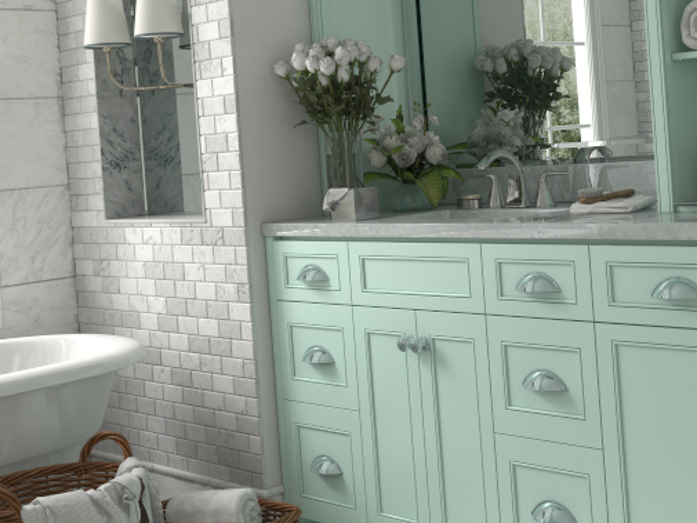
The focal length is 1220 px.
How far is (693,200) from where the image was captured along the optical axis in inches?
136

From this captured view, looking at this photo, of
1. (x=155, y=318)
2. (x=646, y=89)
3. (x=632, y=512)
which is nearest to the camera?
(x=632, y=512)

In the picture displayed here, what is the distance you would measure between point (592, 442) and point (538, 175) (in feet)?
4.04

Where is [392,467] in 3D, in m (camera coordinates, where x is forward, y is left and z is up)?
(4.03, -0.15, -0.66)

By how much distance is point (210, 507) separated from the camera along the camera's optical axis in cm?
393

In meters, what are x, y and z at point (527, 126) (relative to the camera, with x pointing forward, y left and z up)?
(4.34, -0.64, 0.48)

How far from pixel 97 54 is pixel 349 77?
127 centimetres

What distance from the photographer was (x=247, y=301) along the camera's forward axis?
4386mm

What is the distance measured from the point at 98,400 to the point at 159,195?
108 centimetres

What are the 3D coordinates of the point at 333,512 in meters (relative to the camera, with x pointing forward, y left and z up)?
(4.28, 0.05, -0.85)

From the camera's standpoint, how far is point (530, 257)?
3467mm

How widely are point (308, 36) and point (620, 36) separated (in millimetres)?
1185

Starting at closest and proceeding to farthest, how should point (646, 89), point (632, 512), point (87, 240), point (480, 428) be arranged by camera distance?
point (632, 512)
point (480, 428)
point (646, 89)
point (87, 240)

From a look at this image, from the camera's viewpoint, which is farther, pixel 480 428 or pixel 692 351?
pixel 480 428

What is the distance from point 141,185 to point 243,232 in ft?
3.12

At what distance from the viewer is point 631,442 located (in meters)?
3.29

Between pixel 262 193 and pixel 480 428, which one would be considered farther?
pixel 262 193

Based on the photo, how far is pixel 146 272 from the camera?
486 cm

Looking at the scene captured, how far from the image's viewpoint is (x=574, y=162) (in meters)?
4.19

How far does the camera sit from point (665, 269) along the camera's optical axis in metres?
3.13

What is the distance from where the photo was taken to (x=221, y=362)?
4.55m

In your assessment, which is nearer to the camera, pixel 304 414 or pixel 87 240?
pixel 304 414

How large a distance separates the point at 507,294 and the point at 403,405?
0.60 meters
